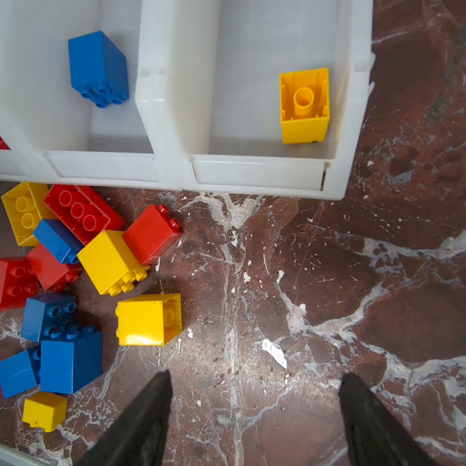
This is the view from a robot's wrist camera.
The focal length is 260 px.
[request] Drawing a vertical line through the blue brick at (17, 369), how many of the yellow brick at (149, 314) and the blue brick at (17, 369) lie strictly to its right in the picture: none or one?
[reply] one
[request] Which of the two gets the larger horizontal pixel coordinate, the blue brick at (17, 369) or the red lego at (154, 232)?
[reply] the red lego
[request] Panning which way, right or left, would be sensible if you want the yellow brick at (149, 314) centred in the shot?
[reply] left
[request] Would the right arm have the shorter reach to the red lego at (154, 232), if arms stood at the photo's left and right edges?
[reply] no
